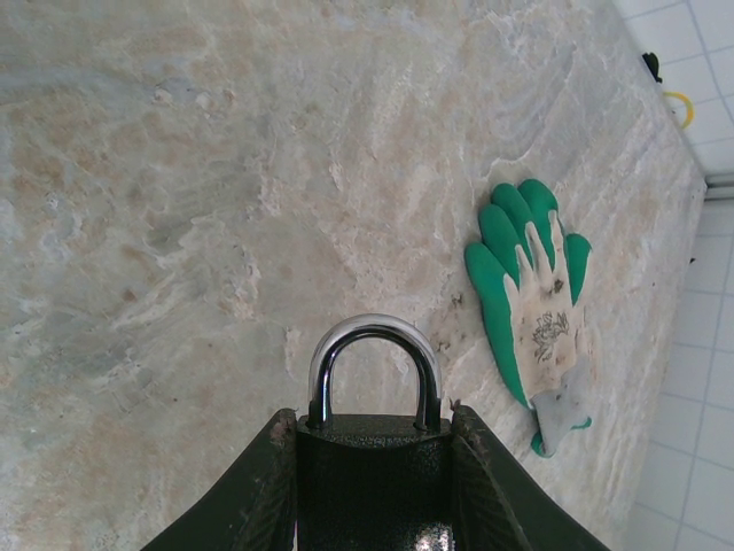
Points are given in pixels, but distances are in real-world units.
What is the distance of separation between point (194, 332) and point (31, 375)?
60mm

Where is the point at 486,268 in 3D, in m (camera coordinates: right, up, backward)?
(0.079, 0.006, -0.295)

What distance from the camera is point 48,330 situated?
16.6cm

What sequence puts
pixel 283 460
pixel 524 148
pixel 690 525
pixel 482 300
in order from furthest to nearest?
pixel 690 525 > pixel 524 148 > pixel 482 300 > pixel 283 460

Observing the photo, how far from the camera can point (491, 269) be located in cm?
29.5

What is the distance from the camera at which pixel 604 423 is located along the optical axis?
0.45m

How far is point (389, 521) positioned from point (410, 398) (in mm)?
197

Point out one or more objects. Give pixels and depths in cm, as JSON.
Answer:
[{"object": "lock", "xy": [374, 476], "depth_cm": 8.6}, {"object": "tabletop", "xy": [172, 230], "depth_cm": 19.1}]

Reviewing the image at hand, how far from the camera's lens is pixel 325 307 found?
239 millimetres

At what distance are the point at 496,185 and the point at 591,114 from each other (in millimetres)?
151

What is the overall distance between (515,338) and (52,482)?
0.27 metres

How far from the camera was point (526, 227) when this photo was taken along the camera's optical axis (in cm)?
29.8

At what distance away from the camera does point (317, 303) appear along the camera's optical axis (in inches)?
9.30

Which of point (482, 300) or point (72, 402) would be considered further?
point (482, 300)

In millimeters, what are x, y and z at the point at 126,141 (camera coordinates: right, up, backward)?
(-96, 54, -178)

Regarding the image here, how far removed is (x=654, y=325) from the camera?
1.654 feet

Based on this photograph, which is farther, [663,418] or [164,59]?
[663,418]

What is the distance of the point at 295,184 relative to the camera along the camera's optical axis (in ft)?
0.74
